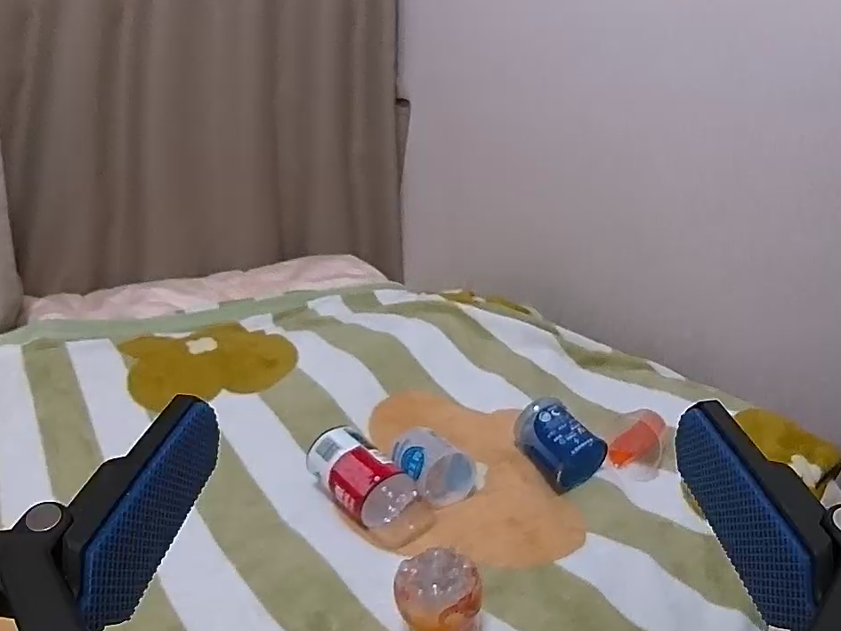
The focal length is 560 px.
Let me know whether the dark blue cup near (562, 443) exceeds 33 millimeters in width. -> yes
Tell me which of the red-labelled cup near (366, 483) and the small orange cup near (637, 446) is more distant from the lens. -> the small orange cup
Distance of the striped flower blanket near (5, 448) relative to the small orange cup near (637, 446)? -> 723 millimeters
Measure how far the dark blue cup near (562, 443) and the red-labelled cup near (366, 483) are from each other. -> 193 millimeters
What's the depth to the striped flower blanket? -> 455 millimeters
